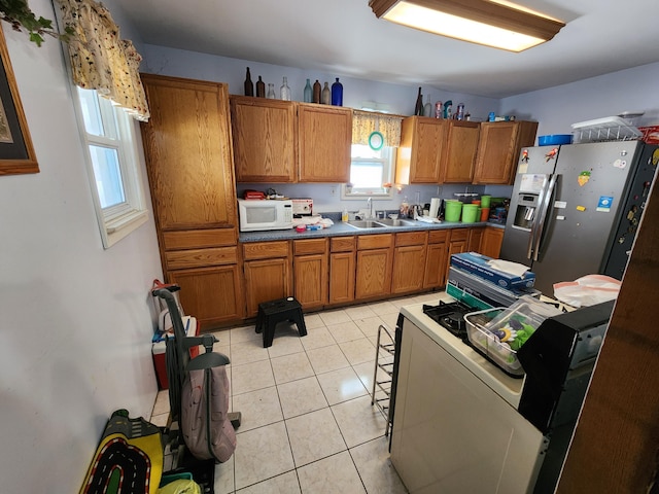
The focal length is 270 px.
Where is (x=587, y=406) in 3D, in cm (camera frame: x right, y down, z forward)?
(44, 27, 46)

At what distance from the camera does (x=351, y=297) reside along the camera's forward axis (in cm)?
305

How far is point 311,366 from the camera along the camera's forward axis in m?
2.18

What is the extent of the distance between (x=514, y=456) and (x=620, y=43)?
3.13m

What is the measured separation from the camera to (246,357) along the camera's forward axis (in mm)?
2287

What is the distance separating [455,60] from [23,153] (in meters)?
3.10

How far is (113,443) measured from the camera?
3.40ft

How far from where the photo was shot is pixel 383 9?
160cm

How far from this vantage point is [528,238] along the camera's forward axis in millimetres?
2938

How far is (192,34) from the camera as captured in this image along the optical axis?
2.17 m

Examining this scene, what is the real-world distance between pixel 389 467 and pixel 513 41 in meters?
2.91

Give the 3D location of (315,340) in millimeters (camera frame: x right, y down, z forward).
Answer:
(-131, 878, 2529)

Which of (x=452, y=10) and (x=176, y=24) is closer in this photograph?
(x=452, y=10)

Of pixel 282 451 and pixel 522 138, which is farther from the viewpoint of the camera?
pixel 522 138

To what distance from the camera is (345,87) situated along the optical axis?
311 centimetres

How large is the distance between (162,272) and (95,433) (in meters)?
1.45

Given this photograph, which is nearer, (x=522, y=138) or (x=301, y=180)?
(x=301, y=180)

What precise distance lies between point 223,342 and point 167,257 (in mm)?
909

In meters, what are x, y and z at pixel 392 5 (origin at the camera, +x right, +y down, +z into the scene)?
(0.36, -1.38, 1.53)

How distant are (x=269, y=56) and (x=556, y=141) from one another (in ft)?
9.80

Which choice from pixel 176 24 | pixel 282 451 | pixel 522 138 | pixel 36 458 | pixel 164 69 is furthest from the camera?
pixel 522 138

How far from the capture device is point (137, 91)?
159cm

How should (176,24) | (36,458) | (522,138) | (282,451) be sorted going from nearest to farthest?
1. (36,458)
2. (282,451)
3. (176,24)
4. (522,138)
